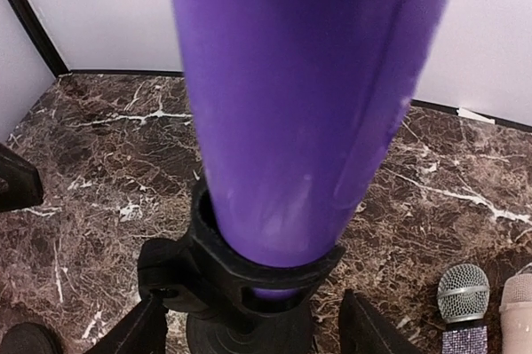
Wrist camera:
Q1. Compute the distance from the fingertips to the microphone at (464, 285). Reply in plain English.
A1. The straight-line distance between the gripper tips and the microphone at (464, 285) is 20.8 centimeters.

